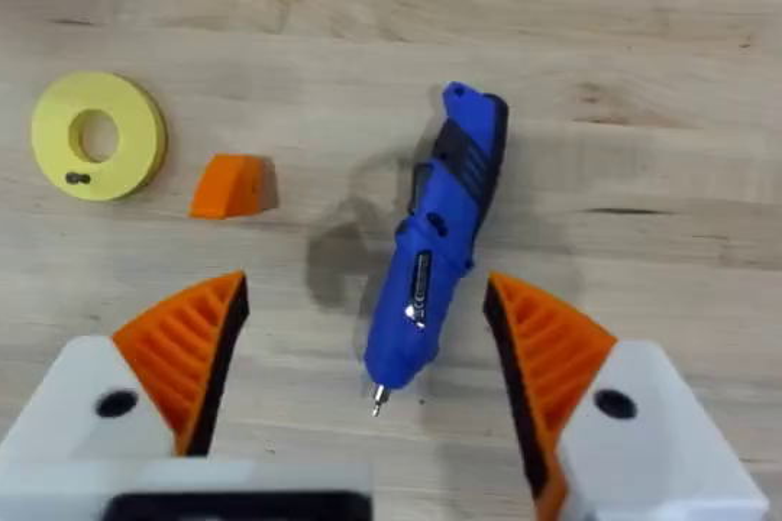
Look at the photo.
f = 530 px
- required jaw opening for the screwdriver (centimeters): 5.5
- the screwdriver longest visible dimension (centimeters): 20.5
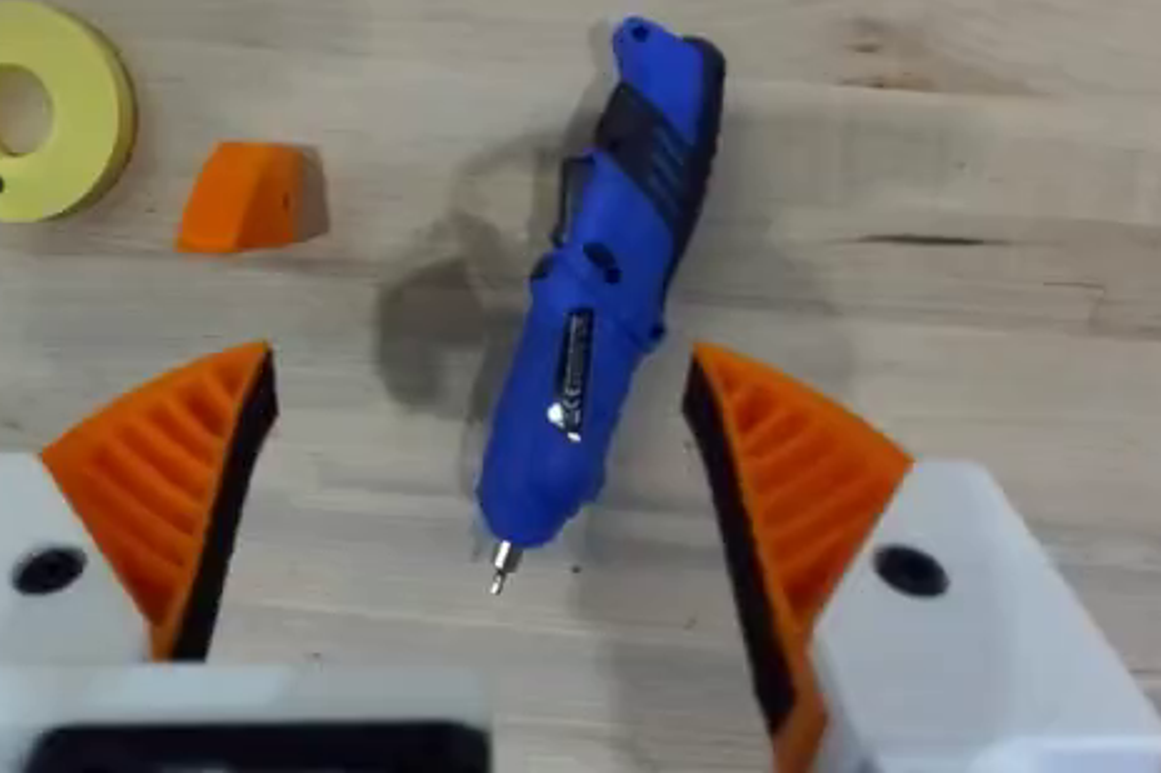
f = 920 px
- required jaw opening for the blue screwdriver (centimeters): 5.2
- the blue screwdriver longest visible dimension (centimeters): 20.4
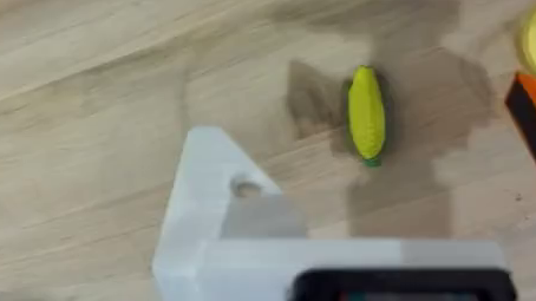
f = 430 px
- required jaw opening for the yellow-green vegetable (centimeters): 3.3
- the yellow-green vegetable longest visible dimension (centimeters): 9.6
